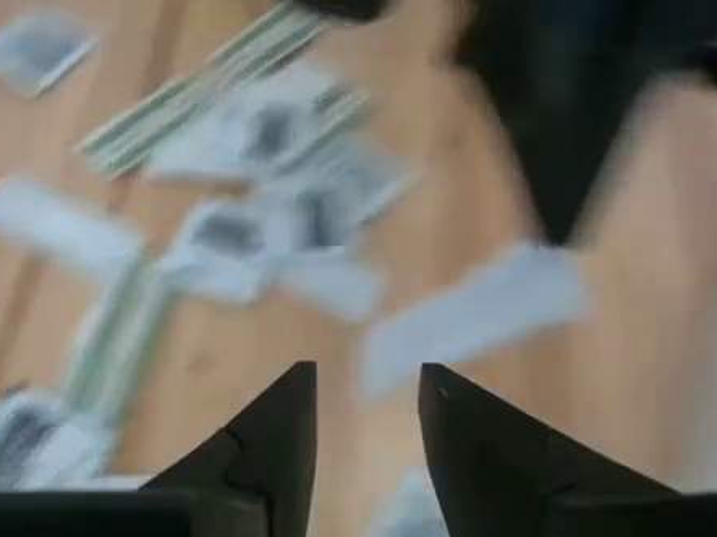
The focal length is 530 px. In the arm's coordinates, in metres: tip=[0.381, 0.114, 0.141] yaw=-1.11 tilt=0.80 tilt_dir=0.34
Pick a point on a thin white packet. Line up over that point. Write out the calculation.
Thin white packet: at (25, 212)
Spot straight below the gripper: (307, 465)
Offset right in the picture ≈ -0.154 m
Offset up in the picture ≈ 0.124 m
Picture right, in the arm's axes = (cos(yaw), sin(yaw)) = (cos(-1.11), sin(-1.11)) = (0.445, -0.896)
Picture up, in the arm's axes = (-sin(yaw), cos(yaw)) = (0.896, 0.445)
Move = offset right * picture right + offset up * picture up = -0.154 * (0.445, -0.896) + 0.124 * (0.896, 0.445) = (0.043, 0.193) m
New position = tip + move = (0.381, 0.114) + (0.043, 0.193) = (0.424, 0.307) m
Length of the move = sqrt(0.043^2 + 0.193^2) = 0.198 m
Lined up before the move (within 0.02 m)? 0.198 >= 0.02, so no
